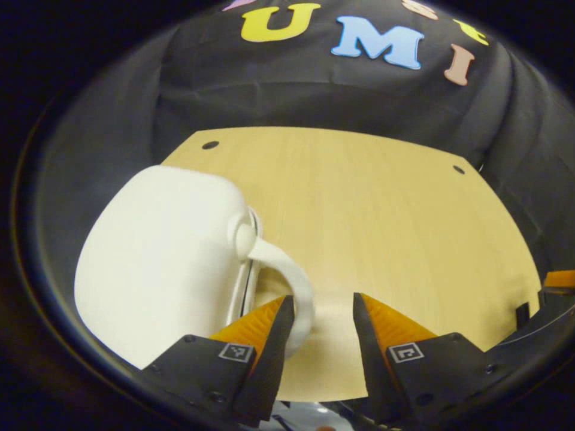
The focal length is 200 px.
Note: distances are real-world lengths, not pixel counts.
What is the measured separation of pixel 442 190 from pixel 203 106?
4.235 ft

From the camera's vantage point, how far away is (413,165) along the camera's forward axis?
0.558 metres

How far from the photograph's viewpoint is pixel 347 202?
1.445 feet

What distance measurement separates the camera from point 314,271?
12.88 inches

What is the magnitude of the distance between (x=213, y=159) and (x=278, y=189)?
12.16 inches

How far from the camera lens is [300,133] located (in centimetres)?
71.7

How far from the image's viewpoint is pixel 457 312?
0.721 ft

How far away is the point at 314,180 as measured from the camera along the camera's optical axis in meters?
0.501

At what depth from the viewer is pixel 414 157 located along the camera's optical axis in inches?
23.65

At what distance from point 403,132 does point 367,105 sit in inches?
10.31

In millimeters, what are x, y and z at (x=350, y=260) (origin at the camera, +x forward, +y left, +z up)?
(336, -117, -97)

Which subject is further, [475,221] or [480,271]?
[475,221]

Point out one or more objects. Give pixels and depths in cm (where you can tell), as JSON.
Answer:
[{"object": "small white suitcase", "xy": [162, 264]}, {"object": "wooden table", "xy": [396, 215], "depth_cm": 40.4}]

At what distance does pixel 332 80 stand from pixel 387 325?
103.9 centimetres

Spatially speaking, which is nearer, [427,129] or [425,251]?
[425,251]

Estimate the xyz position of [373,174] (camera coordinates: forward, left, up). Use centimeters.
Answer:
(51.7, -25.1, 14.2)

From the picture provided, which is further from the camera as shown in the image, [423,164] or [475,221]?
[423,164]

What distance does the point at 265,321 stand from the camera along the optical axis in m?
0.111
